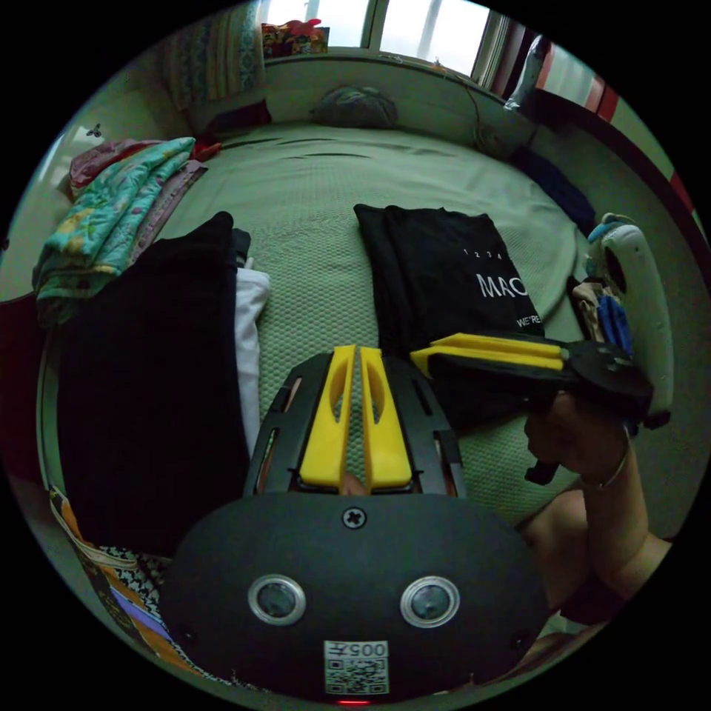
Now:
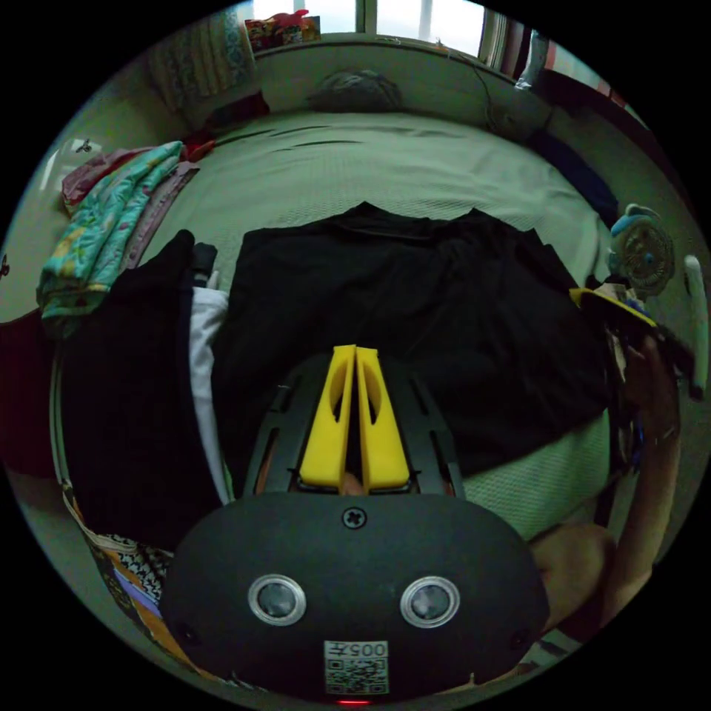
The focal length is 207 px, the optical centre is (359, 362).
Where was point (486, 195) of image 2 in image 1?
[480, 210]
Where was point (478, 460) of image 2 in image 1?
[499, 421]
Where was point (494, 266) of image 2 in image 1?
[491, 267]
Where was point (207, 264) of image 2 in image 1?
[244, 248]
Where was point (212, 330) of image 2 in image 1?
[258, 308]
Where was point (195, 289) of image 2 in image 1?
[237, 268]
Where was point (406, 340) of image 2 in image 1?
[433, 322]
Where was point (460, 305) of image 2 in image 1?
[469, 296]
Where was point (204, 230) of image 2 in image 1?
hidden
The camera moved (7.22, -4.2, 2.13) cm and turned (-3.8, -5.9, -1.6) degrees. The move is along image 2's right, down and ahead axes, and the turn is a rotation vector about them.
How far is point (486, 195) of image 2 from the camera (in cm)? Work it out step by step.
Same point in image 1: (480, 210)
Lens distortion: too large to triangulate
Depth by eye ~ 30.6 cm
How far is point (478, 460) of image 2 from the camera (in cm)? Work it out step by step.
Same point in image 1: (499, 421)
Lens distortion: too large to triangulate
Depth by eye ~ 19.8 cm
